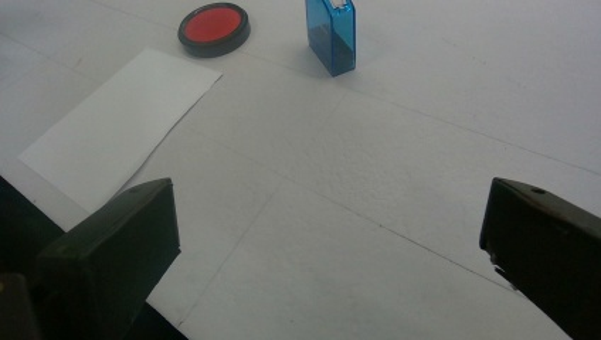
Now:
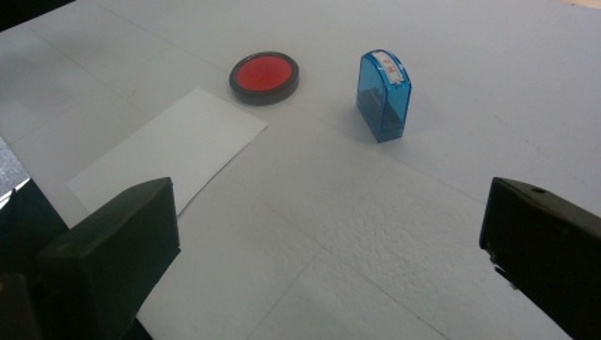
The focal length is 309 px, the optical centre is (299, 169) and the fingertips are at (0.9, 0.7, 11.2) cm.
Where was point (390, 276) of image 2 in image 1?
[352, 194]
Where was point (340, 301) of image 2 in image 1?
[305, 222]
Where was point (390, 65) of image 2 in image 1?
out of view
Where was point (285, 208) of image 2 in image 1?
[246, 148]
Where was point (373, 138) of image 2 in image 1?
[327, 73]
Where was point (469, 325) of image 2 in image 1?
[428, 224]
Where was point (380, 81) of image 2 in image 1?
[324, 8]
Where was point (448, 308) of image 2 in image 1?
[407, 213]
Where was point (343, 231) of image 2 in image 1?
[304, 161]
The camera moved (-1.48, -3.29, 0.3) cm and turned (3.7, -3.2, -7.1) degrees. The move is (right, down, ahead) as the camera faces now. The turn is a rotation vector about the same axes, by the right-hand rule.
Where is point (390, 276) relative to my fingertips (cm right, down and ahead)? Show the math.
Match in image 1: (352, 194)
Lens distortion: small
Without the rotation = (352, 194) rotated by (-3.7, 3.2, 7.1) degrees = (366, 222)
Disparity in y = 222 - 276 = -54 px
Pixels from centre = 222 - 169 = 53 px
Depth = (focal length * move down - pixels from centre * move ahead) / disparity = (309 * (-3.29) - 53 * 0.3) / (-54) = (-1016.61 - 15.9) / (-54) = -1032.51 / (-54) = 19.1 cm
Right of the camera = (x - centre x) * depth / focal length = (390 - 299) * 19.1 / 309 = 5.6 cm
Down from the camera = (y - centre y) * depth / focal length = (276 - 169) * 19.1 / 309 = 6.6 cm
Offset = (right, down, depth) - fingertips = (5.6, 6.6, 19.1) - (0.9, 0.7, 11.2) = (4.7, 5.9, 7.9) cm
Between the fingers? no
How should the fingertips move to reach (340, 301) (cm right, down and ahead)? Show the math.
Match in image 1: (305, 222)
Lens distortion: small
Without the rotation = (305, 222) rotated by (-3.7, 3.2, 7.1) degrees = (315, 244)
Disparity in y = 244 - 301 = -57 px
Pixels from centre = 244 - 169 = 75 px
Depth = (focal length * move down - pixels from centre * move ahead) / disparity = (309 * (-3.29) - 75 * 0.3) / (-57) = (-1016.61 - 22.5) / (-57) = -1039.11 / (-57) = 18.2 cm
Right of the camera = (x - centre x) * depth / focal length = (340 - 299) * 18.2 / 309 = 2.4 cm
Down from the camera = (y - centre y) * depth / focal length = (301 - 169) * 18.2 / 309 = 7.8 cm
Offset = (right, down, depth) - fingertips = (2.4, 7.8, 18.2) - (0.9, 0.7, 11.2) = (1.5, 7.1, 7.0) cm
Between the fingers? no
